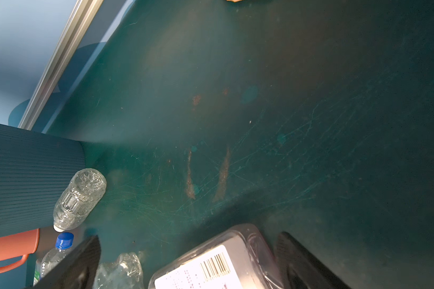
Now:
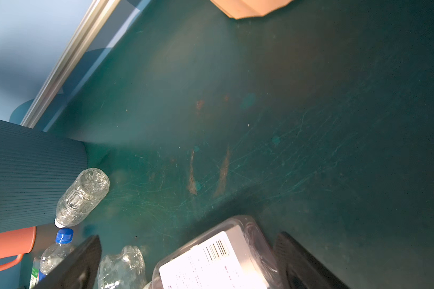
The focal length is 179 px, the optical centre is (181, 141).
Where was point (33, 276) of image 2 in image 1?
[36, 279]
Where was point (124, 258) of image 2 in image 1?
[121, 264]
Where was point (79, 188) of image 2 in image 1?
[73, 189]
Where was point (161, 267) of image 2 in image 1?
[156, 280]
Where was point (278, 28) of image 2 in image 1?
[282, 10]
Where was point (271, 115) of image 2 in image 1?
[276, 110]
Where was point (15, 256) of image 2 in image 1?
[20, 257]
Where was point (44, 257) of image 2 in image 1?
[44, 263]
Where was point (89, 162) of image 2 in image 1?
[86, 162]
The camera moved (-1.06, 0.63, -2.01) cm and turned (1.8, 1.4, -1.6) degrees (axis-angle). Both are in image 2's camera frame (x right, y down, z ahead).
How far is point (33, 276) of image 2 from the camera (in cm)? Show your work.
In image 1: (36, 279)
Lens distortion: small, but non-square pixels can throw off triangulation
Depth by eye ≈ 41.9 cm
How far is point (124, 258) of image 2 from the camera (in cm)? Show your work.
In image 1: (121, 264)
Lens distortion: small, but non-square pixels can throw off triangulation
Depth by eye ≈ 24.1 cm
